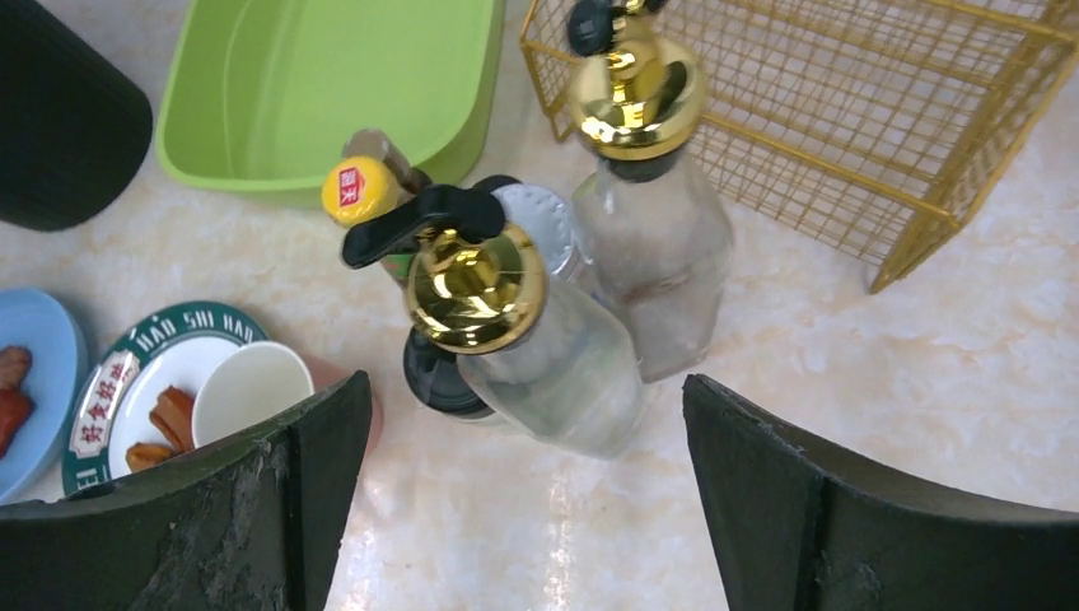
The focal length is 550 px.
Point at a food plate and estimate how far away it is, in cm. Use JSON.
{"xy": [167, 355], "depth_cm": 45.9}
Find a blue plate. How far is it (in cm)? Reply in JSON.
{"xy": [38, 327], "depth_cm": 49.9}
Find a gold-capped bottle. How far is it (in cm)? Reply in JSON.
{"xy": [649, 217], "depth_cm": 17.4}
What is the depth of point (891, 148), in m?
0.381
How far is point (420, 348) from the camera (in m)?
0.293
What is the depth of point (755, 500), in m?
0.100
